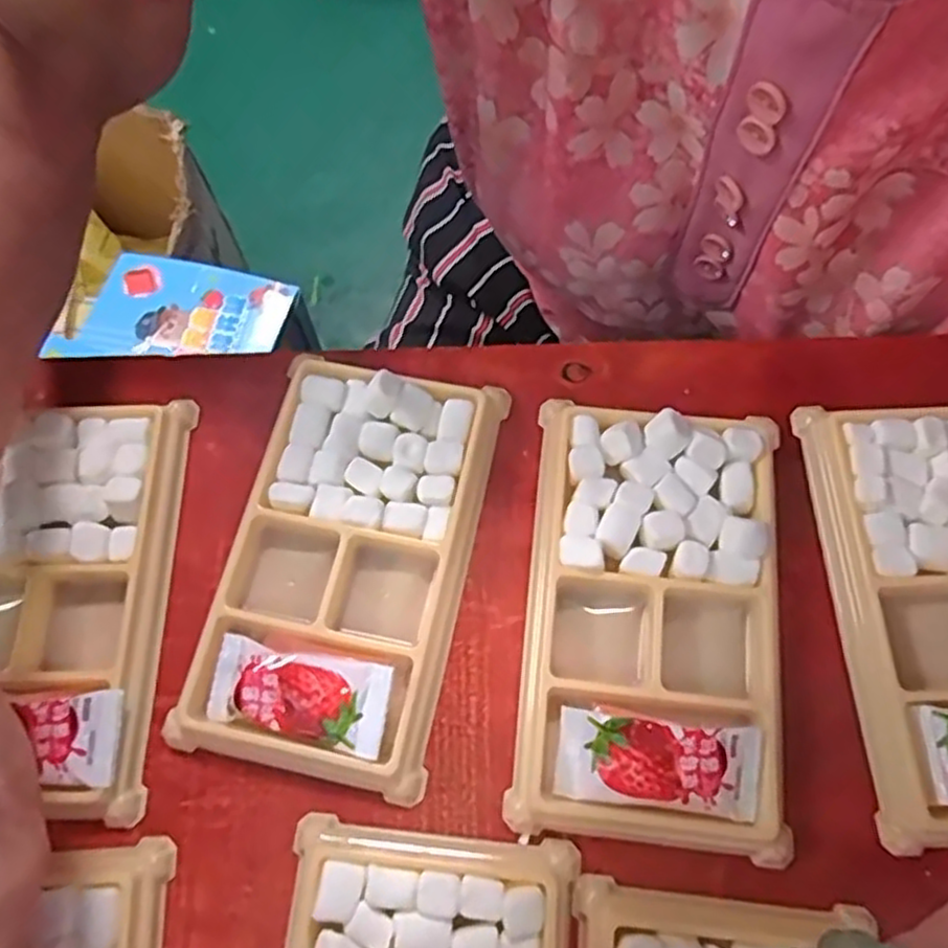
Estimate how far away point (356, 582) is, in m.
0.236
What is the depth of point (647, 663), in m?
0.225
